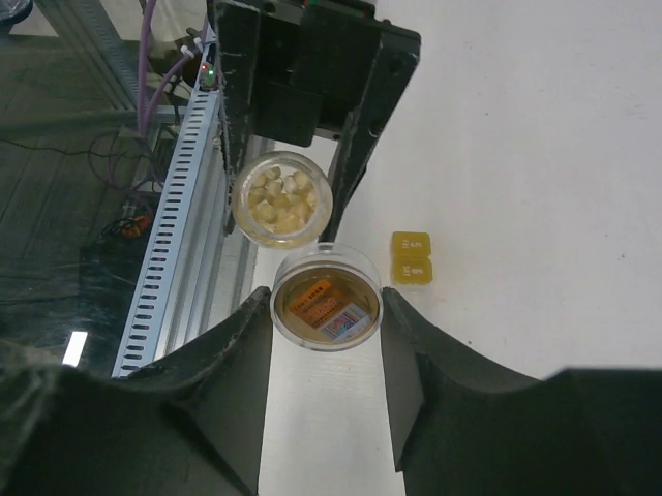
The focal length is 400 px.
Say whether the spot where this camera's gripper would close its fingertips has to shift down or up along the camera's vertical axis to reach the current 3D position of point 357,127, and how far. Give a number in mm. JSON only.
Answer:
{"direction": "up", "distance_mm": 84}

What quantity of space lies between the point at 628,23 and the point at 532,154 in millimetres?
309

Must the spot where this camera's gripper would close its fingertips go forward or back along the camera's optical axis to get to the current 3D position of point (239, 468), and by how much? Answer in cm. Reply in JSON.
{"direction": "back", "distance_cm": 5.9}

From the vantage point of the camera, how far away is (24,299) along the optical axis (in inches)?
17.15

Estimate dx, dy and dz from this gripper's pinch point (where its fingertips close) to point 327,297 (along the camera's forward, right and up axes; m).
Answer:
(-0.014, 0.000, 0.002)

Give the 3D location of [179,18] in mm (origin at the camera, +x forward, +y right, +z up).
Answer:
(655, -252, 383)

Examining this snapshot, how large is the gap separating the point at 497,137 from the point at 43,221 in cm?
56.8

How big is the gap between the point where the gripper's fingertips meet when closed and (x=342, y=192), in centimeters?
9.3

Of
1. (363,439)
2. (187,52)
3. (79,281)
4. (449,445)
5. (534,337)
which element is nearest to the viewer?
(449,445)

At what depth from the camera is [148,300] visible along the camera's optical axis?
43.2cm

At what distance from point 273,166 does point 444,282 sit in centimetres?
29.2

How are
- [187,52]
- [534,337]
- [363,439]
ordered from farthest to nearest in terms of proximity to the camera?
[187,52], [534,337], [363,439]

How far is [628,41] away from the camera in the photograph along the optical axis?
58.4 centimetres

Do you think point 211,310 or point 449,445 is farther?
point 211,310

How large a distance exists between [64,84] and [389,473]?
75.5 cm

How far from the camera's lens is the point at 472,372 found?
0.07 meters

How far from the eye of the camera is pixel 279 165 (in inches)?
7.58

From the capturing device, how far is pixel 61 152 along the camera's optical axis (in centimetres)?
53.3

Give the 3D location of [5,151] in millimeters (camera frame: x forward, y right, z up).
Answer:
(550, -451, 137)

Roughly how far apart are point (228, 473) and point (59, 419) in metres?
0.06

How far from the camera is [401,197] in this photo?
47.8 centimetres

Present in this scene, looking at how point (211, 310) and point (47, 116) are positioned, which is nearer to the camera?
point (211, 310)

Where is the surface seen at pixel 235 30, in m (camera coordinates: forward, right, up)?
(0.187, -0.046, 0.104)

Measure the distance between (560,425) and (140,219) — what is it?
0.51 m

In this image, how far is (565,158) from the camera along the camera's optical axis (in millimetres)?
499

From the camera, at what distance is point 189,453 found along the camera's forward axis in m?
0.06

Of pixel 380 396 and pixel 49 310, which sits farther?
pixel 49 310
